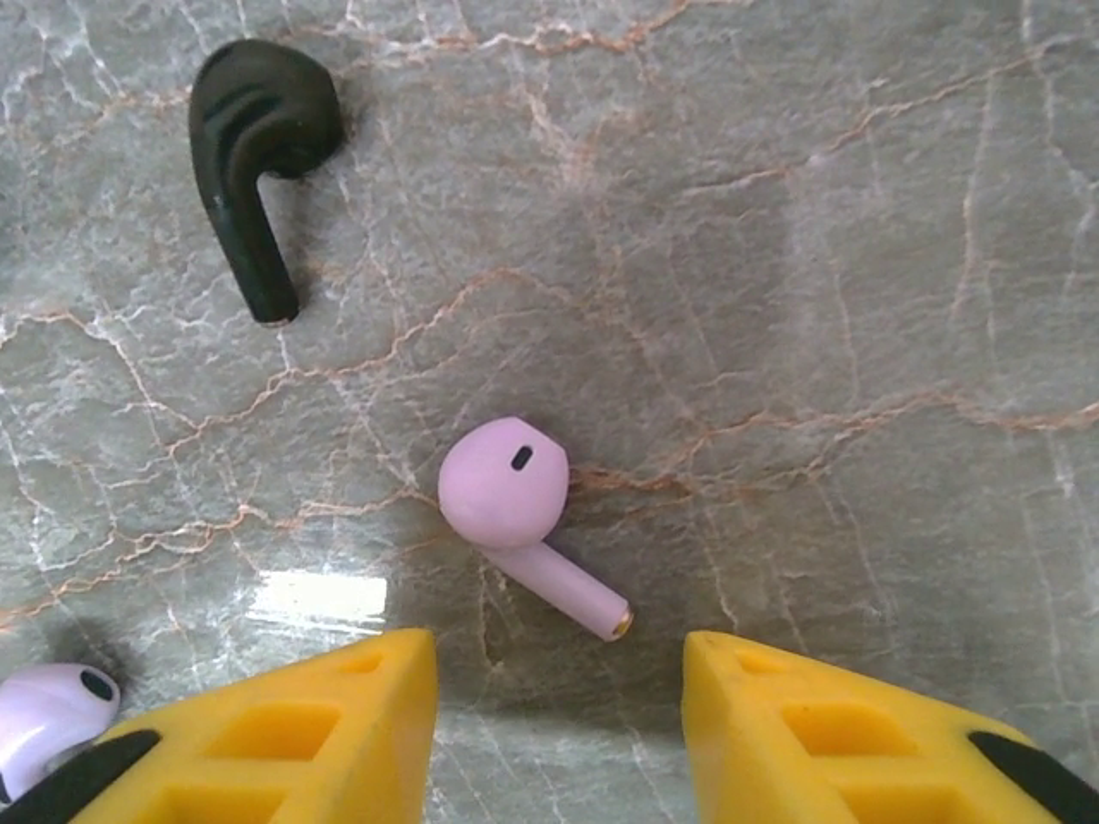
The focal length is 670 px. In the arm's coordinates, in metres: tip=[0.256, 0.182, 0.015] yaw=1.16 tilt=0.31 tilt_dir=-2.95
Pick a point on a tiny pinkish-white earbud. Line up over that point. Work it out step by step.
Tiny pinkish-white earbud: at (55, 704)
Going straight down, the gripper lands at: (560, 653)
Gap right in the picture ≈ -0.074 m
Gap up in the picture ≈ -0.010 m
Picture right, in the arm's axes = (cos(yaw), sin(yaw)) = (cos(1.16), sin(1.16)) = (0.399, 0.917)
Picture up, in the arm's axes = (-sin(yaw), cos(yaw)) = (-0.917, 0.399)
Move = gap right × picture right + gap up × picture up = -0.074 × (0.399, 0.917) + (-0.010) × (-0.917, 0.399) = (-0.020, -0.072) m
Goal = tip + move = (0.256, 0.182) + (-0.020, -0.072) = (0.236, 0.110) m
Length of the move = √((-0.020)² + (-0.072)²) = 0.075 m
Lined up before moving (within 0.02 m)? 0.075 ≥ 0.02, so no
